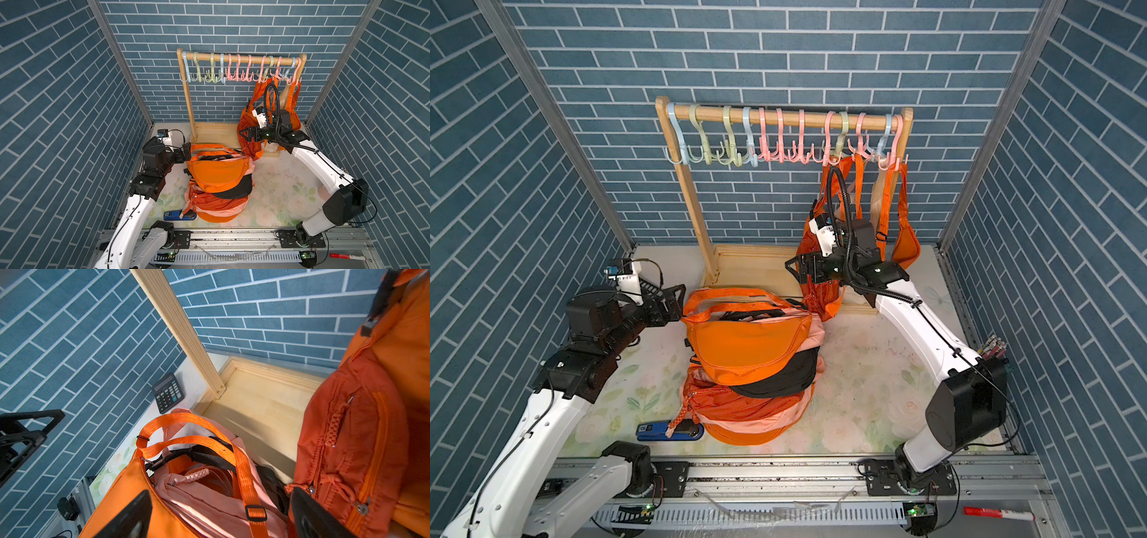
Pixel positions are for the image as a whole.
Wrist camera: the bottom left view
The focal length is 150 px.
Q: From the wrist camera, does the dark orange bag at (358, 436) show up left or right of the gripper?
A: right
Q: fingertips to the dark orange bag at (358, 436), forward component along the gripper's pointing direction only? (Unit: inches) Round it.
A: 5 inches
